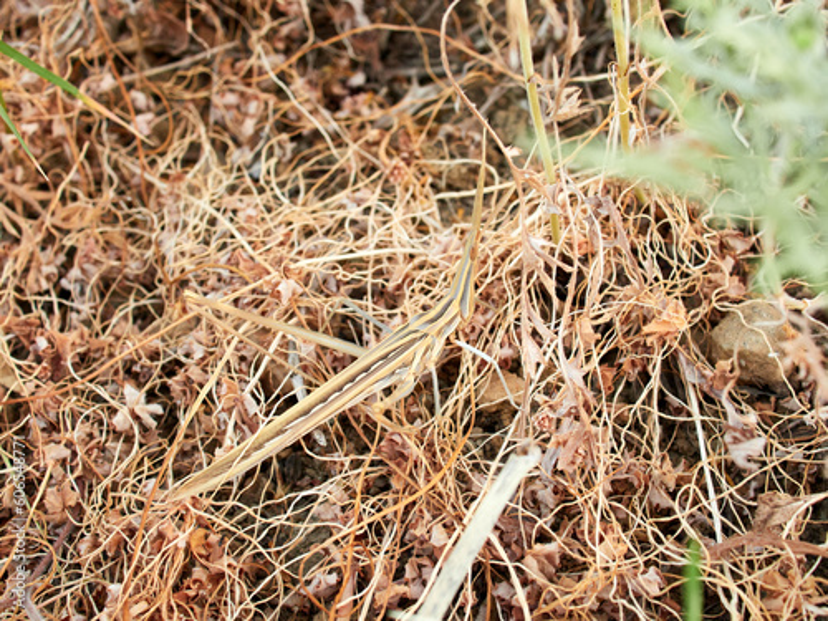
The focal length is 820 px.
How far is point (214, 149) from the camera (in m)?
0.164
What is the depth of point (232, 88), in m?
0.163
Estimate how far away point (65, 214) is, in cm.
15.6
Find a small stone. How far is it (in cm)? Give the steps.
Pixel: (754, 343)
Edge pixels: (739, 307), (777, 391)
Apparent size = √((777 - 739)² + (391 - 307)²) = 92 px
Physical size ≈ 1.4 cm
Depth = focal length · physical size / apparent size = 820 · 1.4 / 92 = 12.5 cm
